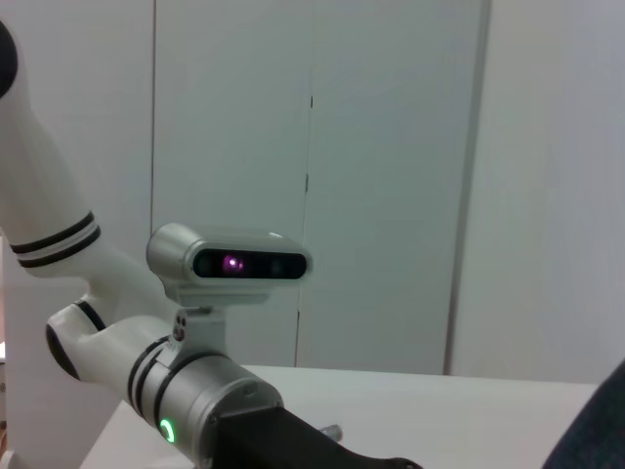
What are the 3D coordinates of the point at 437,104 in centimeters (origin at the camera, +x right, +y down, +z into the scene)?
(25.4, -28.5, 127.4)

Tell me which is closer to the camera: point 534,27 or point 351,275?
point 534,27

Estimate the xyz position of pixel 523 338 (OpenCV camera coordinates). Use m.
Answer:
(0.344, 0.171, 0.998)

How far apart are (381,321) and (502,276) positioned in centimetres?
36.1

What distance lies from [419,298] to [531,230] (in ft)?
1.400

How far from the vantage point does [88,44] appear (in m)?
1.320

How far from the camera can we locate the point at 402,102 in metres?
1.280

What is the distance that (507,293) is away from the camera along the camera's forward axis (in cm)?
108.2

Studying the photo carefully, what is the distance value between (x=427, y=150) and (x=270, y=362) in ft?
2.034

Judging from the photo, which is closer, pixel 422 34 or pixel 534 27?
pixel 534 27

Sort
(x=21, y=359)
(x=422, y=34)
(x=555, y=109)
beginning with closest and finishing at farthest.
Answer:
(x=555, y=109), (x=422, y=34), (x=21, y=359)

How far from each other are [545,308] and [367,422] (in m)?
0.448

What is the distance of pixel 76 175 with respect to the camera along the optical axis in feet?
4.518

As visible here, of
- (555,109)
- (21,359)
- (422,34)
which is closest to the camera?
(555,109)

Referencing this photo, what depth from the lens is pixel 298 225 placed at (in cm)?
135.6

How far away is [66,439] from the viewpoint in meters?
1.546

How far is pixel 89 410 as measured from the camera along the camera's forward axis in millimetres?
1524

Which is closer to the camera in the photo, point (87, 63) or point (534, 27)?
point (534, 27)

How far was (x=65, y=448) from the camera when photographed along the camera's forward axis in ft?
5.090

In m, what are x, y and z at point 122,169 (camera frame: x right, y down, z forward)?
(-0.452, -0.155, 1.367)

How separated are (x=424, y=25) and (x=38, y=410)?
4.353ft

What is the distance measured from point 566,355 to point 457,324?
50.6 cm

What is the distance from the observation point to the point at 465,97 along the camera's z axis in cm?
126.5
